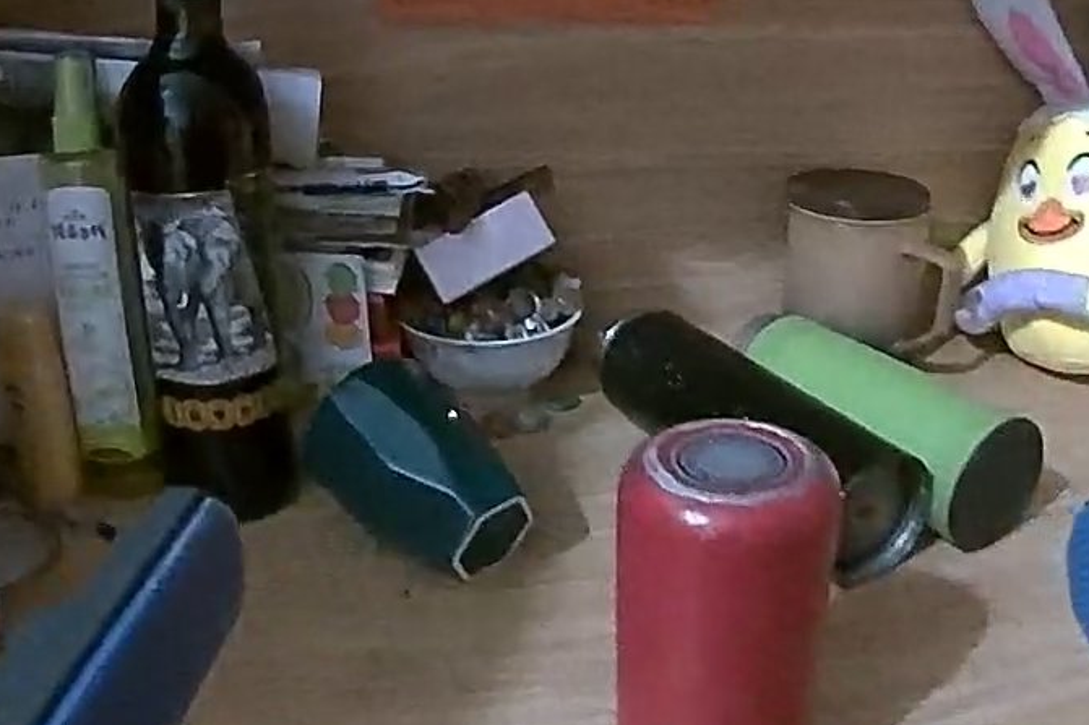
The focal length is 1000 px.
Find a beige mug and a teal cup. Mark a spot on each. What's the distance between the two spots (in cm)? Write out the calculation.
Beige mug: at (862, 253), depth ≈ 58.1 cm
Teal cup: at (424, 480), depth ≈ 39.2 cm
Gap in the image plane ≈ 23.3 cm
Depth gap = 58.1 - 39.2 = 18.9 cm
Total distance = sqrt(gap in the image plane^2 + depth gap^2) = sqrt(23.3^2 + 18.9^2) = 30.0 cm
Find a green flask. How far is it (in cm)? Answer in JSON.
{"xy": [903, 432], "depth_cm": 44.0}
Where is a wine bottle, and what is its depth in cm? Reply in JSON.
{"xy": [197, 221], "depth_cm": 38.6}
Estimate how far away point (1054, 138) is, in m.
0.60
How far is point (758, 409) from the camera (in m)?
0.45
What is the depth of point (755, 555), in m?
0.24
